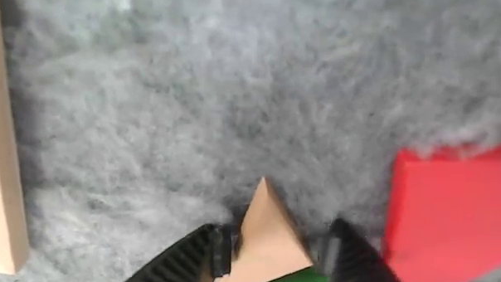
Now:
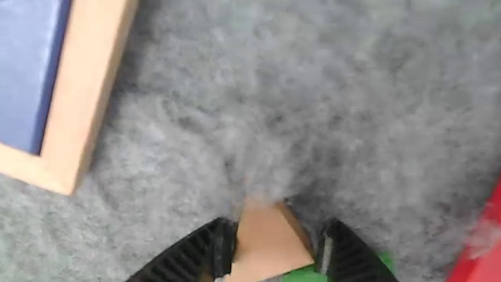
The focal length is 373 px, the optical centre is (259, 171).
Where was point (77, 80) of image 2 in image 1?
out of view
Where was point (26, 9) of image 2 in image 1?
out of view
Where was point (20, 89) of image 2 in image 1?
out of view
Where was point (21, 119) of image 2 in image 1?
out of view
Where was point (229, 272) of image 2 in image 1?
on the gripper
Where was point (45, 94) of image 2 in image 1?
out of view
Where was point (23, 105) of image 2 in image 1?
out of view
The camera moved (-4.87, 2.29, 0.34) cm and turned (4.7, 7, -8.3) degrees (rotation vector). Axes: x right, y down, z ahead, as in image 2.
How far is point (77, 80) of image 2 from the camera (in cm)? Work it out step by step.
Match in image 1: out of view, so can't triangulate
Depth ≈ 8.8 cm
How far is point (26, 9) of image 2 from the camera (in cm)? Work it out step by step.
Match in image 1: out of view, so can't triangulate
Depth ≈ 7.9 cm
